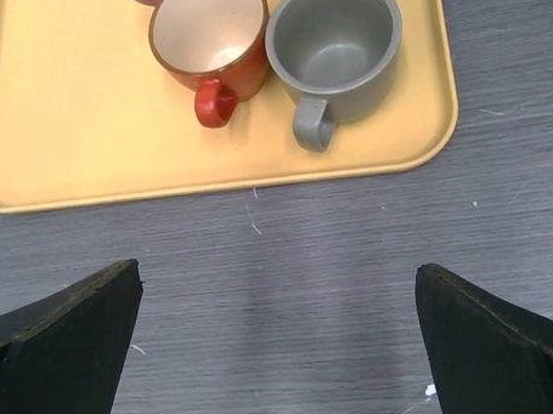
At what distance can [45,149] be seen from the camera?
31.5cm

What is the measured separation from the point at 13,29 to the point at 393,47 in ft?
0.916

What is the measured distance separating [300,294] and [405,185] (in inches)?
3.25

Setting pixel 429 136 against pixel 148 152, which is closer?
pixel 429 136

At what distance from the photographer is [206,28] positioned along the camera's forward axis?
278 millimetres

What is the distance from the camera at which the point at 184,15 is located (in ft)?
0.872

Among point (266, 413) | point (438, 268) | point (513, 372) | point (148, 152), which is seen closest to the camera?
point (513, 372)

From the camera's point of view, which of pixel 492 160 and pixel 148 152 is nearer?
pixel 492 160

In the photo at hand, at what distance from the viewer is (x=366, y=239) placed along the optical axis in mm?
258

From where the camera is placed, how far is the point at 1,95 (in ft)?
1.096

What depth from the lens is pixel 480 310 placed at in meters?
0.101

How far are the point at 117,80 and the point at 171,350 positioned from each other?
178 mm

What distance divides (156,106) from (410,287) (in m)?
0.189

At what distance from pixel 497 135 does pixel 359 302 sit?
4.64 inches

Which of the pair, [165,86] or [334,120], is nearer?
[334,120]

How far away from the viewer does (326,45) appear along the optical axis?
0.277 m

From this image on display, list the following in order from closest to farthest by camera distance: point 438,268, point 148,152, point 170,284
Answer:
1. point 438,268
2. point 170,284
3. point 148,152

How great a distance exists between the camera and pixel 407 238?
0.253m

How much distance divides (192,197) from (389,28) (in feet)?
0.469

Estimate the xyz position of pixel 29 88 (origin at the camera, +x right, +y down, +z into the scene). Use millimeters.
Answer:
(-170, -82, 331)

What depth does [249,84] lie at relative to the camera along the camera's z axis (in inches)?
10.47

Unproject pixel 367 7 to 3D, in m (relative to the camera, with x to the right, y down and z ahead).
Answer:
(0.047, -0.102, 0.245)

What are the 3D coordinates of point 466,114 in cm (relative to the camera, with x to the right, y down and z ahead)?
(10.5, -5.1, 26.4)
